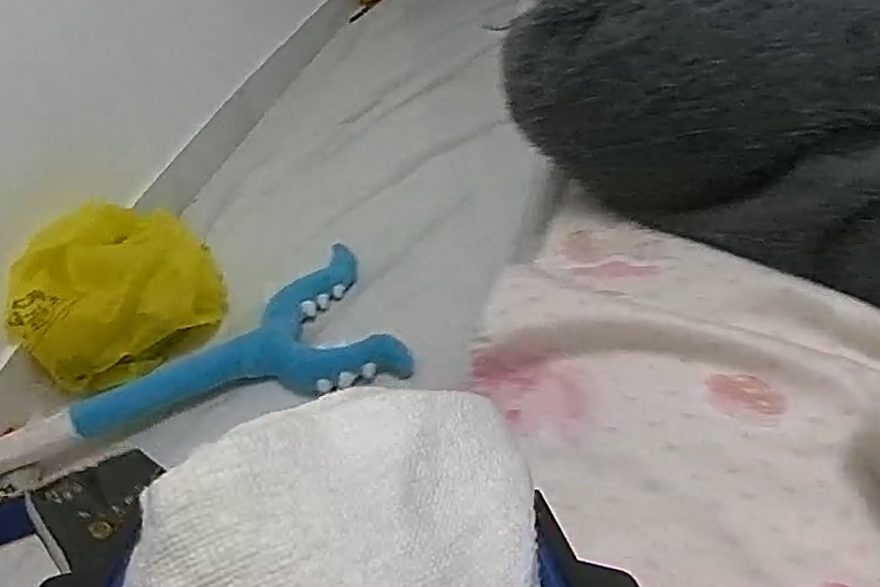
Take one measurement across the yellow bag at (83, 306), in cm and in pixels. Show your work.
Physical span: about 31.8 cm
Endpoints: (18, 345), (198, 240)
Span in the image = sqrt((198 - 18)^2 + (345 - 240)^2) = 208 px
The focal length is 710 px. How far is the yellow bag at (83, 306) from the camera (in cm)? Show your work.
Depth = focal length * physical span / span in the image = 710 * 31.8 / 208 = 108.5 cm
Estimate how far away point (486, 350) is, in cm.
28.4
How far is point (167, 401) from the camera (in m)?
0.954
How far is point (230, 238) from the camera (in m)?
1.268
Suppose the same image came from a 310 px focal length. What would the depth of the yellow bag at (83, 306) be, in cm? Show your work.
Depth = focal length * physical span / span in the image = 310 * 31.8 / 208 = 47.4 cm
